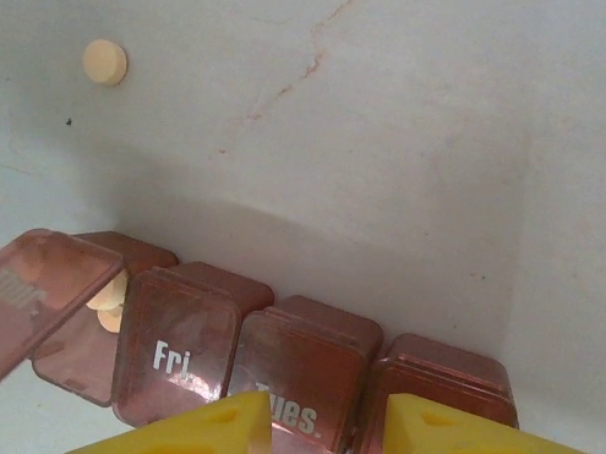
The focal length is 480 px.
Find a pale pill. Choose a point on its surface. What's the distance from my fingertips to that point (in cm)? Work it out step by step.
Where the fingertips would meet: at (330, 415), depth ≈ 9.4 cm
Pale pill: at (103, 56), depth ≈ 12.5 cm
Forward = object depth − fingertip depth = 12.5 − 9.4 = 3.1 cm
Right of the fingertips ≈ -5.9 cm
Down from the fingertips ≈ -8.2 cm
Total distance = √(forward² + right² + down²) = √(3.1² + (-5.9)² + (-8.2)²) = 10.6 cm
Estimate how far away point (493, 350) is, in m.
0.107
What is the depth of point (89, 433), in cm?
14.6
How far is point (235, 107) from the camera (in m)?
0.119
